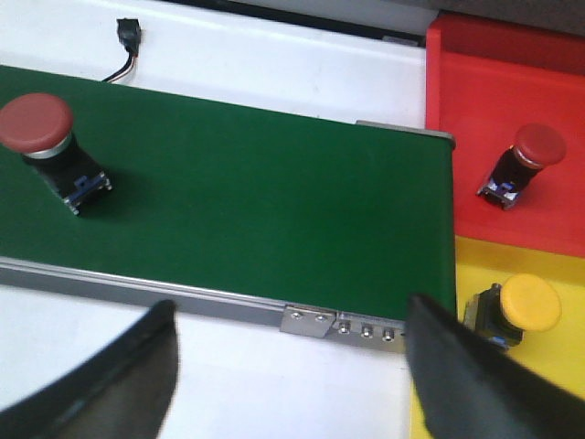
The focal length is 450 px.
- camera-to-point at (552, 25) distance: 17 inches
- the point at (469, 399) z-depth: 3 inches
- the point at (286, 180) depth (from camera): 13 inches
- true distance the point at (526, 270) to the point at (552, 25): 10 inches
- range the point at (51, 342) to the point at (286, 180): 8 inches
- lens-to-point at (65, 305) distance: 14 inches
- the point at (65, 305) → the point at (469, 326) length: 12 inches
